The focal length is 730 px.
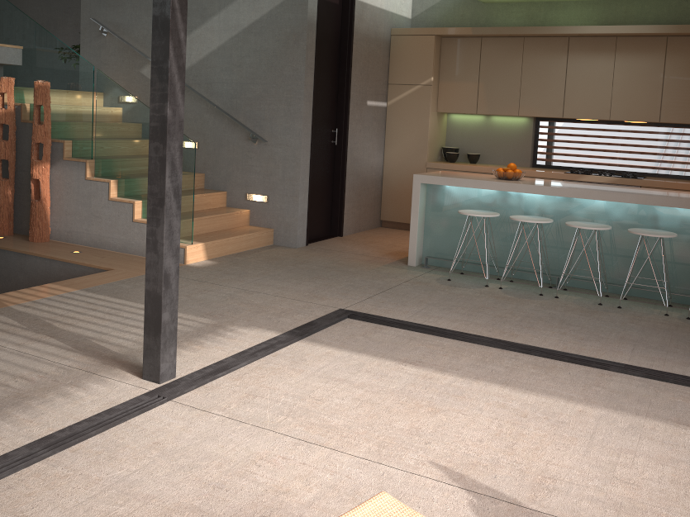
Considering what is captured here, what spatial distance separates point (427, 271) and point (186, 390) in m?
3.60

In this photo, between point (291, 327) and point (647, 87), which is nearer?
point (291, 327)

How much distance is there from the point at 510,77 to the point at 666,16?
185cm

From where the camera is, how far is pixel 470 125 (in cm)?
941

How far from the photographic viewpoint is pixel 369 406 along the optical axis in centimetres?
377

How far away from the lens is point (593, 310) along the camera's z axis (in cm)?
584

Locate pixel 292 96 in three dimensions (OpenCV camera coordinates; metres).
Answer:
(-0.55, -1.70, 7.54)

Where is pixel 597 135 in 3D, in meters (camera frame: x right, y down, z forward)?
(3.09, -1.51, 8.83)

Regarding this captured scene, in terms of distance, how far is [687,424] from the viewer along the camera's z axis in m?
3.77

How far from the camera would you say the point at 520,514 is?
9.36 ft

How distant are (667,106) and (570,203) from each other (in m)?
2.37

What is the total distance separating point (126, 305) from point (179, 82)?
218cm

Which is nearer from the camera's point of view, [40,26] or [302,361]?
[302,361]

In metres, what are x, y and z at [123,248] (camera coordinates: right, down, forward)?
(-2.13, -0.10, 7.05)

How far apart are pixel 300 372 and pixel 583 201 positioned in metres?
3.49

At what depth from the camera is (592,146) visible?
8.88m

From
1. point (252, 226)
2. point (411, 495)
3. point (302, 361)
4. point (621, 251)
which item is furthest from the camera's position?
point (252, 226)

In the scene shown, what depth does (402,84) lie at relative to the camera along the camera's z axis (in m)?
9.14

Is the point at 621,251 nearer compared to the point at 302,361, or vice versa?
the point at 302,361

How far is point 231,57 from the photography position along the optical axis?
7.84m

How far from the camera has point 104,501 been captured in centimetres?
277

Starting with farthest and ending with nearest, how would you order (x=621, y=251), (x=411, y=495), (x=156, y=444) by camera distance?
(x=621, y=251) > (x=156, y=444) > (x=411, y=495)

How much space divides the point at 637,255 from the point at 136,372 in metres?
4.38
